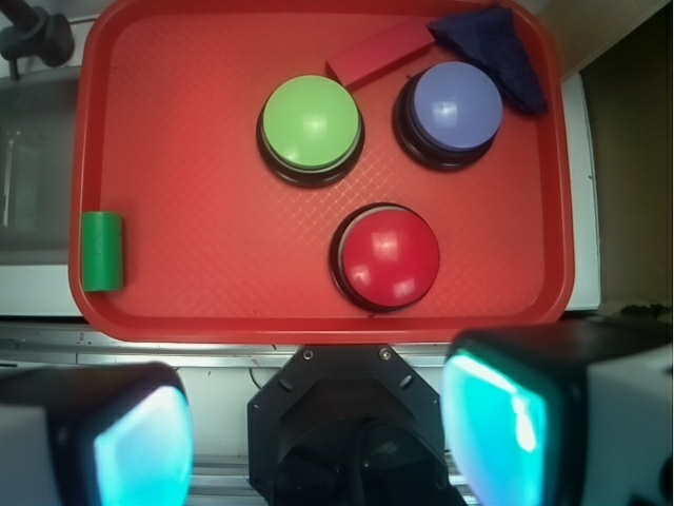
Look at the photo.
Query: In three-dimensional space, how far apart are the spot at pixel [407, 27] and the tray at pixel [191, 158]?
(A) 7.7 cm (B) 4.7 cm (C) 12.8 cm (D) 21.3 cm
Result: (D)
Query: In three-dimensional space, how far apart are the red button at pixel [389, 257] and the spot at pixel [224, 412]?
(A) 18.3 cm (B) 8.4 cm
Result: (A)
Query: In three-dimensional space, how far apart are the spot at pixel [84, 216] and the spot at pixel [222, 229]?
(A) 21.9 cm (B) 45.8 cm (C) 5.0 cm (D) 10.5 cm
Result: (D)
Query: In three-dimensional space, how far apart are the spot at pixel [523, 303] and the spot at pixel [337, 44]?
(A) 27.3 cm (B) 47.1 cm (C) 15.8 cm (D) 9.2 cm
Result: (A)
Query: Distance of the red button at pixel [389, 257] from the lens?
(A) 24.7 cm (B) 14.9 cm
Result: (A)
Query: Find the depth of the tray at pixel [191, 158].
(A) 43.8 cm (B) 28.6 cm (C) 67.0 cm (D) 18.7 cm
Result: (B)
